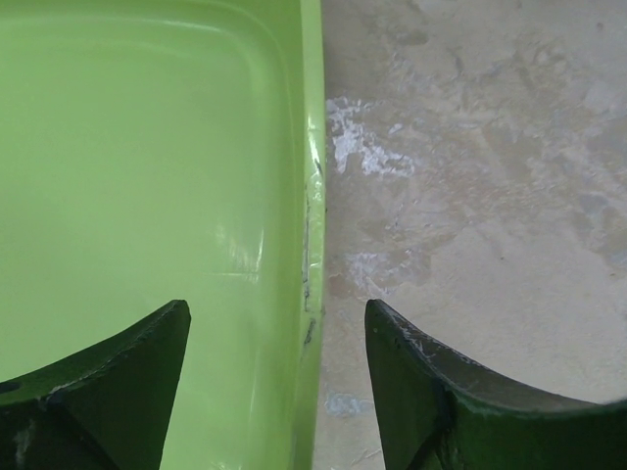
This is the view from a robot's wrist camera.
### Give a pixel on a green container, and its distance along the optical axis in mm. If it isn't there, say "not visible".
(x=74, y=176), 242 mm

### How far does the surface at (x=38, y=341) sit from the surface at (x=374, y=187) (mm)?
Approximately 207 mm.

